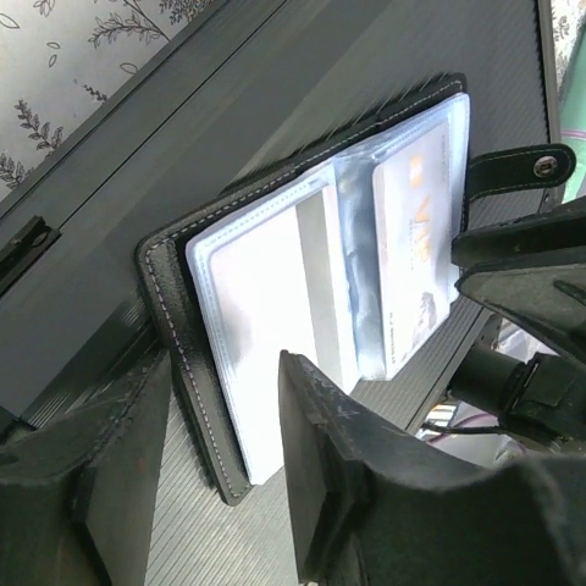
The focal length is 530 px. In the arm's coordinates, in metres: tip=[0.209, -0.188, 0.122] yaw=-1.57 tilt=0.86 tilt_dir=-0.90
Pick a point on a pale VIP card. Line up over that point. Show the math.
Pale VIP card: pixel (412, 173)
Spot straight below the gripper: (216, 359)
Error right in the picture ≈ 0.087 m
Error up in the picture ≈ 0.045 m
Picture right, in the arm's axes = (cos(yaw), sin(yaw)) = (cos(-1.57), sin(-1.57)) = (0.001, -1.000)
Picture up, in the arm's axes = (-sin(yaw), cos(yaw)) = (1.000, 0.001)
Move = error right × picture right + error up × picture up = 0.087 × (0.001, -1.000) + 0.045 × (1.000, 0.001) = (0.045, -0.087) m
Goal = tip + move = (0.209, -0.188) + (0.045, -0.087) = (0.254, -0.275) m
Length of the move = √(0.045² + (-0.087)²) = 0.098 m
Lined up to begin with (within 0.02 m)? 0.098 ≥ 0.02, so no
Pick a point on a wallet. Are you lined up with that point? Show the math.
Wallet: pixel (506, 171)
Spot straight below the gripper: (216, 359)
Error right in the picture ≈ 0.164 m
Error up in the picture ≈ 0.039 m
Picture right, in the arm's axes = (cos(yaw), sin(yaw)) = (cos(-1.57), sin(-1.57)) = (0.001, -1.000)
Picture up, in the arm's axes = (-sin(yaw), cos(yaw)) = (1.000, 0.001)
Move = error right × picture right + error up × picture up = 0.164 × (0.001, -1.000) + 0.039 × (1.000, 0.001) = (0.039, -0.164) m
Goal = tip + move = (0.209, -0.188) + (0.039, -0.164) = (0.248, -0.352) m
Length of the move = √(0.039² + (-0.164)²) = 0.169 m
Lined up (within 0.02 m)? 0.169 ≥ 0.02, so no
